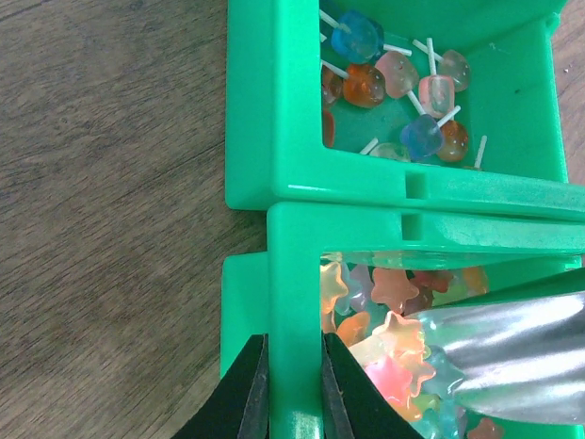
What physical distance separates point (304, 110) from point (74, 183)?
0.293ft

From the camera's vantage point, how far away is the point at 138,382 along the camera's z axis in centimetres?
12.8

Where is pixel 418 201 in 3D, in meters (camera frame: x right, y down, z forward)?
(0.032, -0.005, 0.092)

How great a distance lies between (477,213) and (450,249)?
0.014m

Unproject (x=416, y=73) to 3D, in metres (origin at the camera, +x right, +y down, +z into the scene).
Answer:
(0.065, -0.076, 0.191)

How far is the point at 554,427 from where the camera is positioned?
163mm

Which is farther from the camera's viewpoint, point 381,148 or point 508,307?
point 381,148

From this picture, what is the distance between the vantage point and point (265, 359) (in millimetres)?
77

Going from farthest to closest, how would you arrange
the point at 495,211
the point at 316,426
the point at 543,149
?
the point at 543,149
the point at 495,211
the point at 316,426

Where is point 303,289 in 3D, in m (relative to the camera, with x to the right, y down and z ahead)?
(0.003, 0.016, 0.082)

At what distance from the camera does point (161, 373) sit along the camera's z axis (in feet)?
0.433

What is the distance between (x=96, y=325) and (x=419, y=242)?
10.8 cm

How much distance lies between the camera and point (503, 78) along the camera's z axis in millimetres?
194

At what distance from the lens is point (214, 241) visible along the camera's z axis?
146 mm

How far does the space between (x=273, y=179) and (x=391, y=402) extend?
114 mm

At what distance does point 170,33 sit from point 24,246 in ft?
0.317

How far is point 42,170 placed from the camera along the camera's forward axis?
0.405ft

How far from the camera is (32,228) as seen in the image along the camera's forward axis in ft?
0.394

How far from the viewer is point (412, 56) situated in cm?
19.8

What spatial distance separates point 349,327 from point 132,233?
0.090m

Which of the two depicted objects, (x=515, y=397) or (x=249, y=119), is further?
(x=515, y=397)

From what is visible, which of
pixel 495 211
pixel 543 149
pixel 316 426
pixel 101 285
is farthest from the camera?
pixel 543 149

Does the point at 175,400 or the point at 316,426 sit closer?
the point at 316,426
